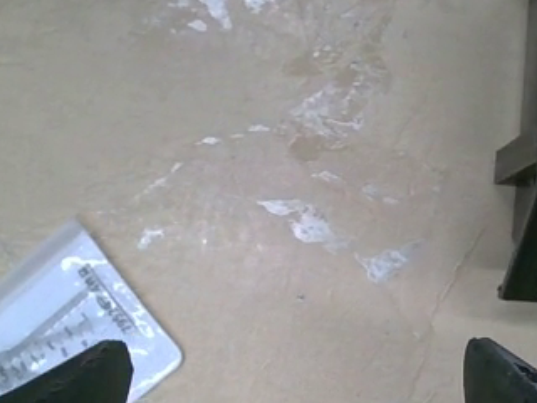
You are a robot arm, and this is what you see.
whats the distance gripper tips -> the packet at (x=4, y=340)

201 millimeters.

